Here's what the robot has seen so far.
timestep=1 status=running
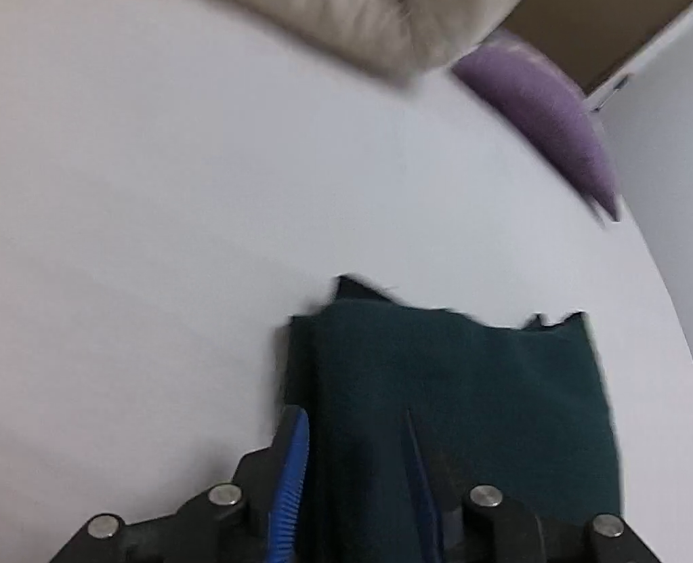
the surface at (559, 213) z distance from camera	57.0 centimeters.
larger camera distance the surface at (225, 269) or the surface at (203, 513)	The surface at (225, 269).
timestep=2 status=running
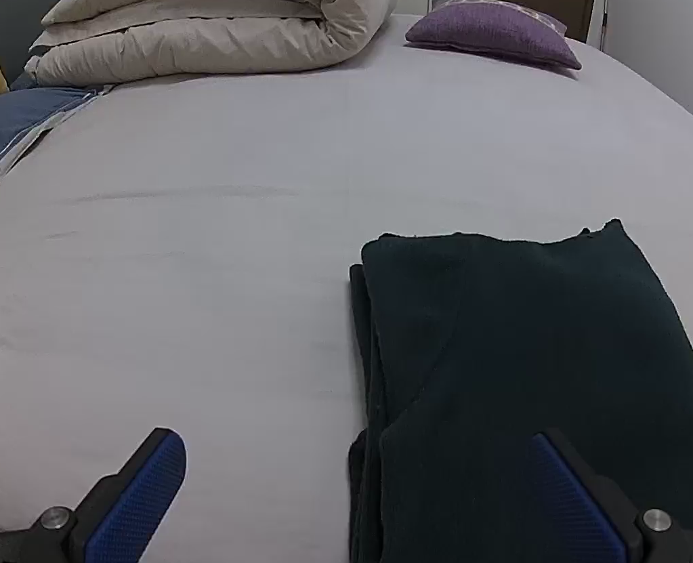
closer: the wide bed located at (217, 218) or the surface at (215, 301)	The surface at (215, 301).
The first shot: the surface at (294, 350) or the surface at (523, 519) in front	The surface at (523, 519).
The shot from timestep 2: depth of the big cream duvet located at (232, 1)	70.3 centimeters.
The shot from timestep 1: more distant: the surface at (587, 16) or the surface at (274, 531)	The surface at (587, 16).
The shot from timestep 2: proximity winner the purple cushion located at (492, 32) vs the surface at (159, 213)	The surface at (159, 213).
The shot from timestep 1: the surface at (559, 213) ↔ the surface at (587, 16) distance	234.2 centimeters.
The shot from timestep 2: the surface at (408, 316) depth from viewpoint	28.1 centimeters.
